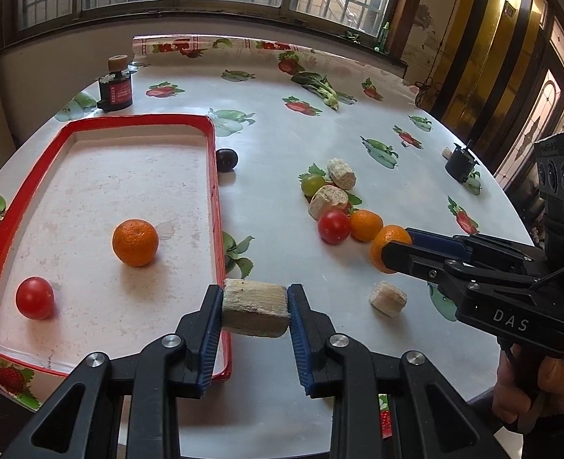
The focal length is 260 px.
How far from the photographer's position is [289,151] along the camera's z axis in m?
0.34

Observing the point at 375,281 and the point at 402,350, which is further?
the point at 375,281

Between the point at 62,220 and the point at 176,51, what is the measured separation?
21.01 inches

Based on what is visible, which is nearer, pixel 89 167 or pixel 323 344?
pixel 323 344

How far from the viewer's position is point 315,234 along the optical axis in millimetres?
252

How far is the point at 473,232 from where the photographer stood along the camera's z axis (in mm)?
346

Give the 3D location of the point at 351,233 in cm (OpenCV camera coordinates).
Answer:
(7.1, 0.4, 25.6)

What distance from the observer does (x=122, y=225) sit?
16.3 centimetres

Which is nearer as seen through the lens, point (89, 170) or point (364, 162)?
point (89, 170)

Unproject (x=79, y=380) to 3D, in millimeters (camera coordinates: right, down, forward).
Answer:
(-59, 47, 50)

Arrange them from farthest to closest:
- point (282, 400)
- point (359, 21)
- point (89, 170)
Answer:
point (359, 21), point (89, 170), point (282, 400)

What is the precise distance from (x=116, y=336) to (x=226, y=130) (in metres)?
0.30

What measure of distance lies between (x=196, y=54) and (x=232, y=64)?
101mm

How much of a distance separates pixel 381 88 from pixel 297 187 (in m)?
0.65

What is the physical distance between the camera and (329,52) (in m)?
1.17

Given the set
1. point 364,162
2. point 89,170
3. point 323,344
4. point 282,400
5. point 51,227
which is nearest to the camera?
point 323,344

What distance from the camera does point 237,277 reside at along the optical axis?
20.1 cm

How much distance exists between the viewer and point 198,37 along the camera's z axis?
0.46 m

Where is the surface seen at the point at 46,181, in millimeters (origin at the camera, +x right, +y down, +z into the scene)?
(-261, -53, 194)

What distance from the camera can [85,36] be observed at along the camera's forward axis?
2.697ft

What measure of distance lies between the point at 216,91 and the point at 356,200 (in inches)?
13.38

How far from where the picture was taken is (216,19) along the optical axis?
38.27 inches

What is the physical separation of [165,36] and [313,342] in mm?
664
